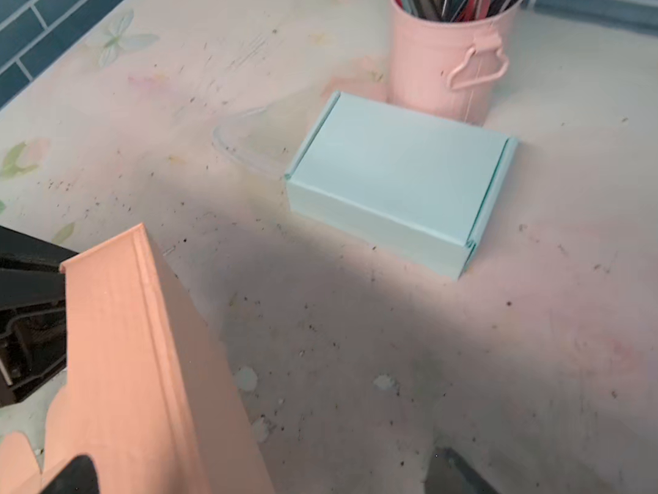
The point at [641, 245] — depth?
34.9 cm
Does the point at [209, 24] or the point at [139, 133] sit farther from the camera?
the point at [209, 24]
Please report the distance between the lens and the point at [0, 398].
16.5 cm
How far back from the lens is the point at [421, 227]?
31.6 cm
